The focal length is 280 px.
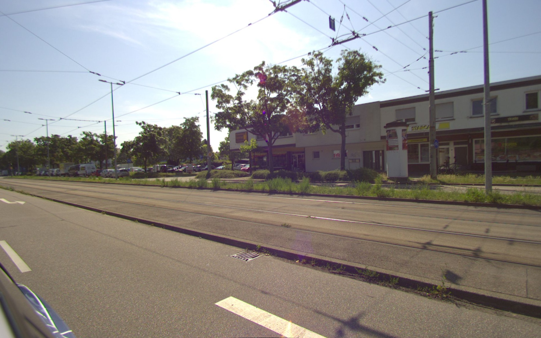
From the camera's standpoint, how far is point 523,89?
20.5 metres

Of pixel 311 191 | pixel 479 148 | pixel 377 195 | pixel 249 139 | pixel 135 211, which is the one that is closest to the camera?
pixel 135 211

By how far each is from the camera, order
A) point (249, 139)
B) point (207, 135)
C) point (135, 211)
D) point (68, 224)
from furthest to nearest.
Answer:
point (249, 139), point (207, 135), point (135, 211), point (68, 224)

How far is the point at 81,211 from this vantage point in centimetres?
1088

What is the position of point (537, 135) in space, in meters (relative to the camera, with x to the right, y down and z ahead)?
(20.78, -2.41, 21.51)

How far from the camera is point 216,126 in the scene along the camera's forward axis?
89.0 feet

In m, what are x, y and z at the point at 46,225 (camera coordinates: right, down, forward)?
(-6.30, 1.61, 8.04)

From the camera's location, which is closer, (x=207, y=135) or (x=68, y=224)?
(x=68, y=224)

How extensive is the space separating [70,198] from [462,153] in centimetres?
3028

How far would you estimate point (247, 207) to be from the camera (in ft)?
32.6

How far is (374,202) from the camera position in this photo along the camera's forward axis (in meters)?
10.0

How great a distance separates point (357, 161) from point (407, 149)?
10.8m

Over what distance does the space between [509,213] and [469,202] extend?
143cm

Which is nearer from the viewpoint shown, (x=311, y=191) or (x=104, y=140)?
(x=311, y=191)

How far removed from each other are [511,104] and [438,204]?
1863cm

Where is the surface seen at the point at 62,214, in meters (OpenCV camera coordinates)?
(-7.40, 1.64, 10.23)

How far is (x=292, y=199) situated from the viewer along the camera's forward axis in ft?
38.3

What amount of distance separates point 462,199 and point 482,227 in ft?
11.2

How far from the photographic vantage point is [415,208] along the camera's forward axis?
340 inches

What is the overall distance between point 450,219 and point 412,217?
818 millimetres

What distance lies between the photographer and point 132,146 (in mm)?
47804

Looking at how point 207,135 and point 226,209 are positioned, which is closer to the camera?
point 226,209

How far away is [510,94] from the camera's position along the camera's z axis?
21042 mm
